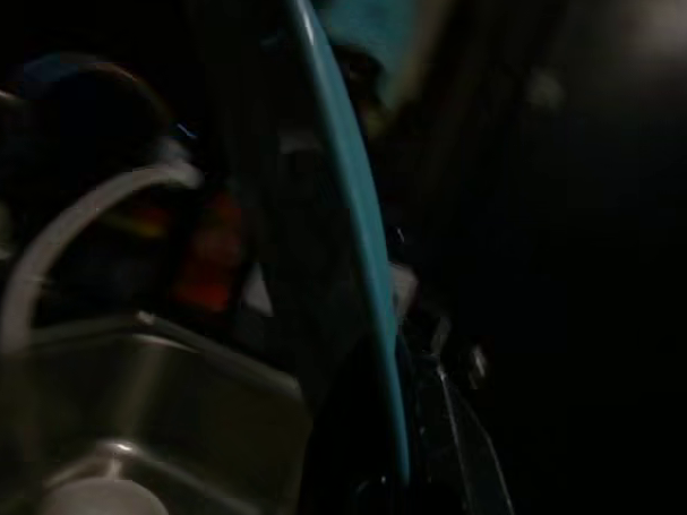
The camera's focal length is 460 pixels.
The depth of the spot at pixel (x=152, y=451) is 0.590 metres.
The depth of the spot at pixel (x=446, y=410) is 0.072 metres.
The depth of the spot at pixel (x=119, y=411) is 0.574 metres.
The depth of the spot at pixel (x=254, y=500) is 0.586 metres.
The depth of the spot at pixel (x=327, y=118) is 0.069 metres.
